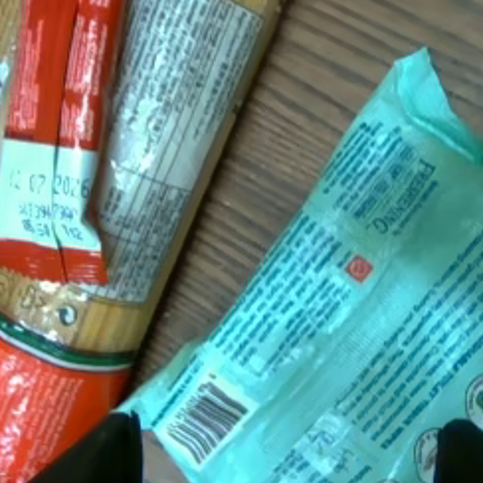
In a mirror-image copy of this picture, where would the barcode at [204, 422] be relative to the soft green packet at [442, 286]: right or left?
Right
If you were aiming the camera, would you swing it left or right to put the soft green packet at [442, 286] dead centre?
Right
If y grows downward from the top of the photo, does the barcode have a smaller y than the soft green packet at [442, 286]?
No
